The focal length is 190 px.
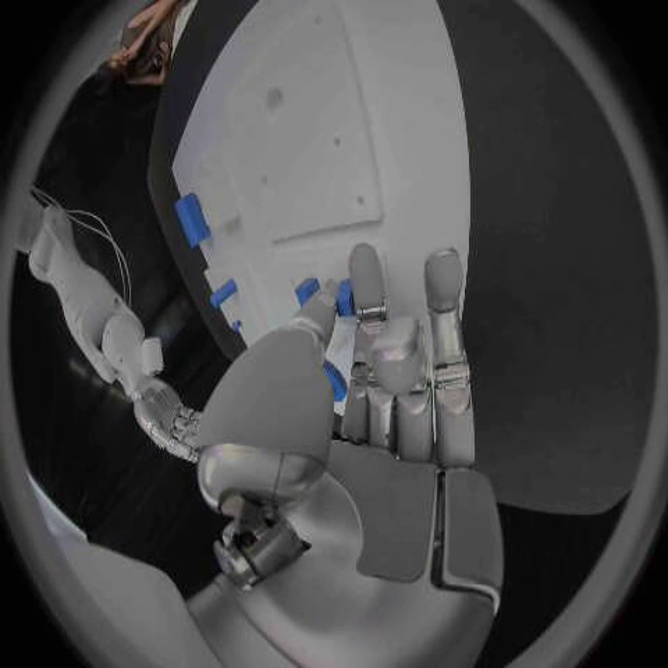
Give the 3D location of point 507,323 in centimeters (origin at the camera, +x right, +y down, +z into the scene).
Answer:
(11.1, -0.5, 9.5)

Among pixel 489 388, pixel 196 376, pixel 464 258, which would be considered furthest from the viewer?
pixel 196 376

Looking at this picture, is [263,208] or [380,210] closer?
[380,210]

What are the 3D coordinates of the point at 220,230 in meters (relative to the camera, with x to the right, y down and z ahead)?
(-0.154, -0.109, 0.207)

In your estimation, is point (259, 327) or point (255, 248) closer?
point (255, 248)

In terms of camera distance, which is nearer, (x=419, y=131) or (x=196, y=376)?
(x=419, y=131)

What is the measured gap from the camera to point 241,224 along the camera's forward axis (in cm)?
17.7

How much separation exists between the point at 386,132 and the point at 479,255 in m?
0.076

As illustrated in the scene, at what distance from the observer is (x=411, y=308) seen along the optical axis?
0.422 ft

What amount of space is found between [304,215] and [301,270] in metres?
0.041

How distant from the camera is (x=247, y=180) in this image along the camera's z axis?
0.453ft

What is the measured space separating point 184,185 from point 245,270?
0.170 meters

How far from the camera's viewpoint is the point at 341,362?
0.683 ft

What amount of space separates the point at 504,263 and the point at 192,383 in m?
1.423

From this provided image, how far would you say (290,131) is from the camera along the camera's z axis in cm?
9.5

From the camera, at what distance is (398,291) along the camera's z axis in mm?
128

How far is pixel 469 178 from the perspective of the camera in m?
0.071

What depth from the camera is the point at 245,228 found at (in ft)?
0.579

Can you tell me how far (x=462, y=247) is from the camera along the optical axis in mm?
90

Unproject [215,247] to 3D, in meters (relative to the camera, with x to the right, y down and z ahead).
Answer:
(-0.184, -0.104, 0.237)

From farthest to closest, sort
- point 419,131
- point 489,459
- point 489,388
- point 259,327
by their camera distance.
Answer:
point 259,327
point 489,459
point 489,388
point 419,131

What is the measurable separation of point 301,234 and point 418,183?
95 millimetres

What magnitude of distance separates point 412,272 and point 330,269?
0.060 metres
